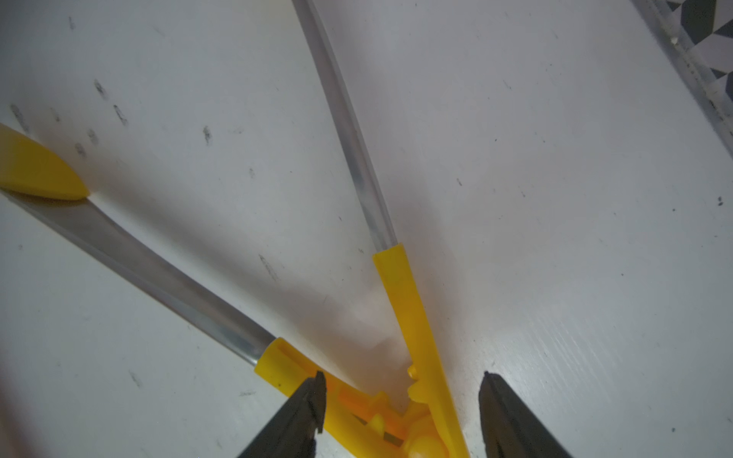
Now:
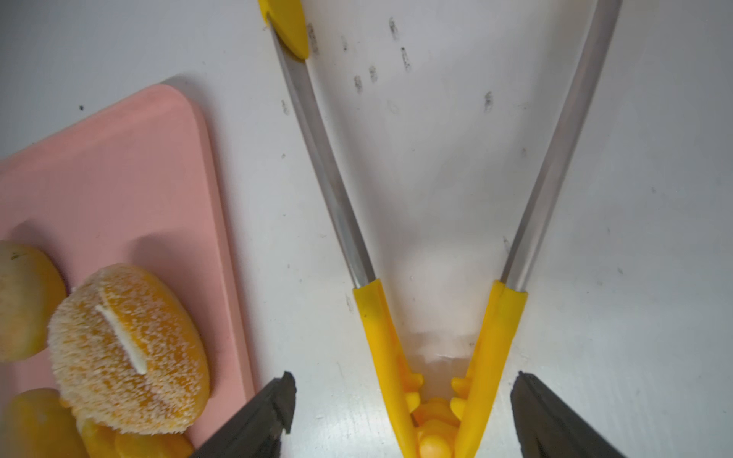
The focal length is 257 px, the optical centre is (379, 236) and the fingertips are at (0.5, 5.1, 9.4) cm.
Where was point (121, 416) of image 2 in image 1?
out of view
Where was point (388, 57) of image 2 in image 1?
[104, 118]
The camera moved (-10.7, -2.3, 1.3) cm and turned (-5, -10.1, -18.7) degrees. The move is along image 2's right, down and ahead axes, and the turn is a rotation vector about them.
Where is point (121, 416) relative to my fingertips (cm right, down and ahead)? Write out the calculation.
In image 1: out of view, so can't triangulate
Estimated depth ~ 14.1 cm
Right of the camera ~ -14.3 cm
Down from the camera ~ 9.2 cm
Offset = (right, down, depth) - fingertips = (-14.3, 9.2, 14.1) - (0.5, 5.1, 9.4) = (-14.8, 4.1, 4.7) cm
Between the fingers? no
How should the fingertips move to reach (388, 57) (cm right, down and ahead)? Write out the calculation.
In image 1: (104, 118)
Lens distortion: small
With the camera's turn undone = (104, 118) rotated by (5, 10.1, 18.7) degrees = (223, 40)
Disparity in x = 223 - 388 = -165 px
Pixels from centre = 223 - 379 = -156 px
Depth = (focal length * move right - pixels from centre * move ahead) / disparity = (257 * (-10.7) - (-156) * 1.3) / (-165) = (-2749.9 - (-202.8)) / (-165) = -2547.1 / (-165) = 15.4 cm
Right of the camera ~ 0.5 cm
Down from the camera ~ -10.0 cm
Offset = (right, down, depth) - fingertips = (0.5, -10.0, 15.4) - (0.5, 5.1, 9.4) = (0.0, -15.1, 6.0) cm
Between the fingers? no
